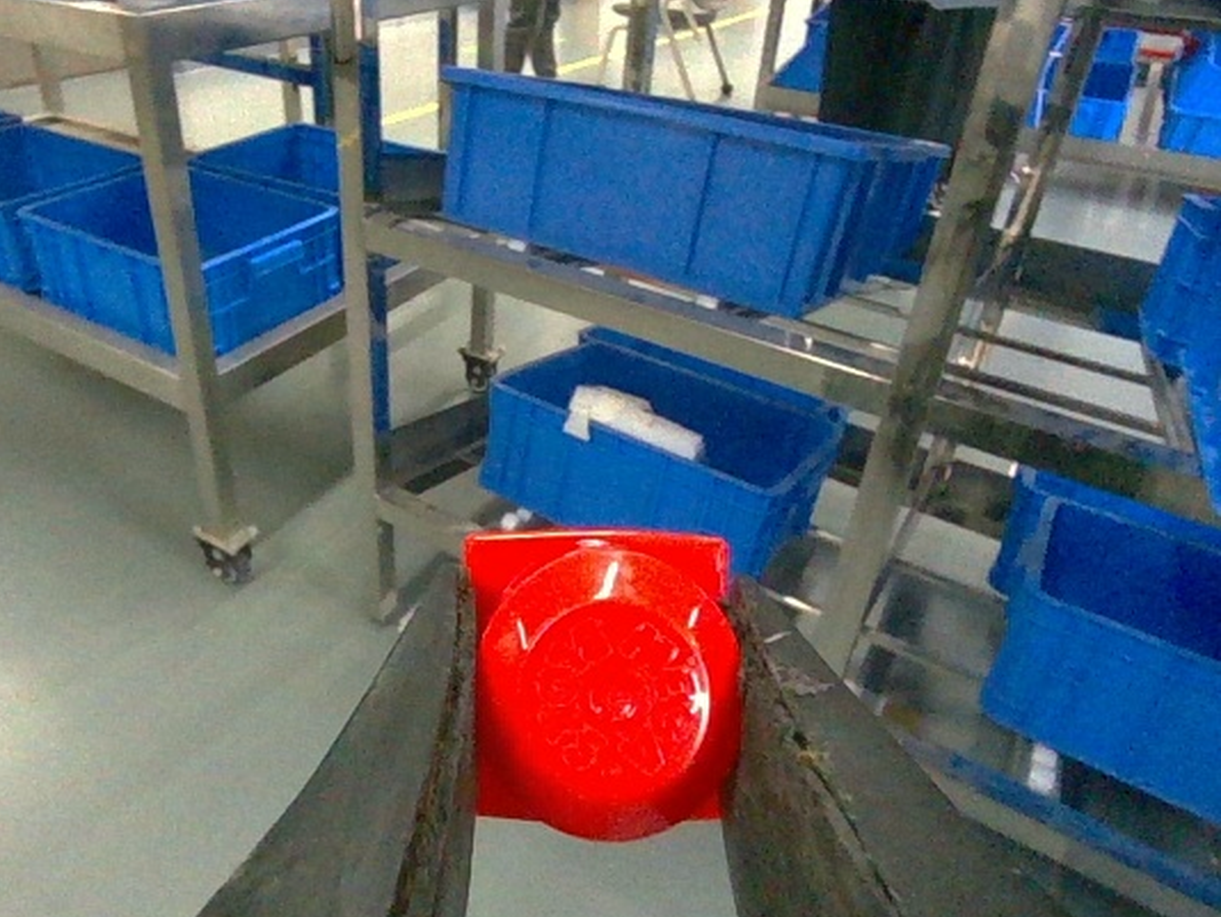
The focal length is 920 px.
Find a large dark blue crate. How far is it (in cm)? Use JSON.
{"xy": [771, 211], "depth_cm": 89.4}
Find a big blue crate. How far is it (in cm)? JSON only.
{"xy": [268, 241], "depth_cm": 142.5}
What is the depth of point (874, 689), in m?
1.39
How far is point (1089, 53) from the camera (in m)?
1.19
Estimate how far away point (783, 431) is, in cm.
137.7
